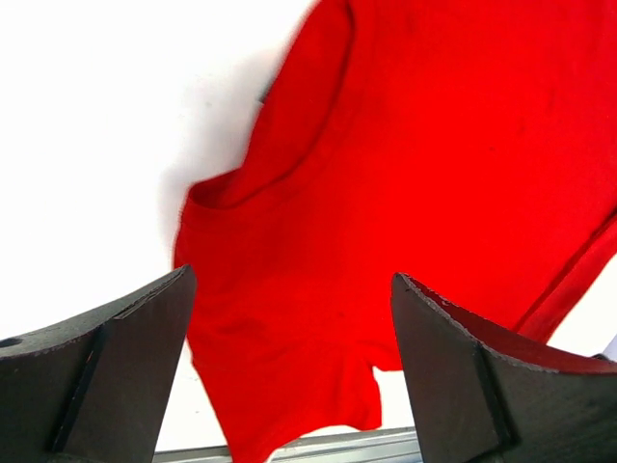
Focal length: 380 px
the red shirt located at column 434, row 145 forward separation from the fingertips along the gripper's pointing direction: 162 millimeters
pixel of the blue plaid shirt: not in view
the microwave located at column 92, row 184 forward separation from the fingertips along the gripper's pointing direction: not in this picture
